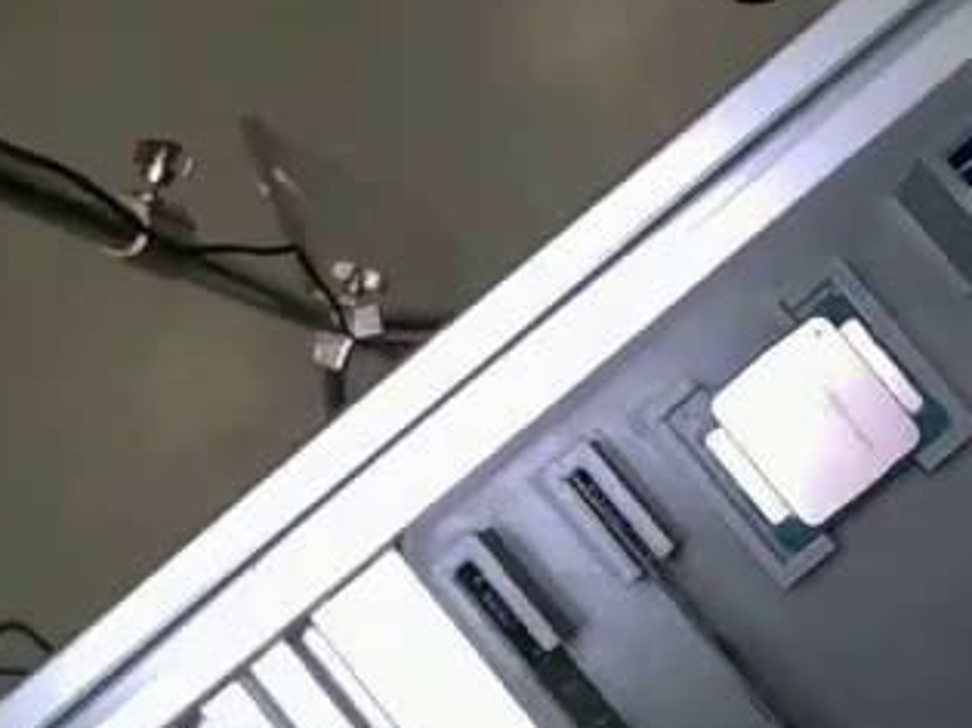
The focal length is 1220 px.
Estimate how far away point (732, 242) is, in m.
0.32
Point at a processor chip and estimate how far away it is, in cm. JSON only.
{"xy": [819, 424], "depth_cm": 30.2}
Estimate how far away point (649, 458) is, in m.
0.32
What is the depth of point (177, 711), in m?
0.33
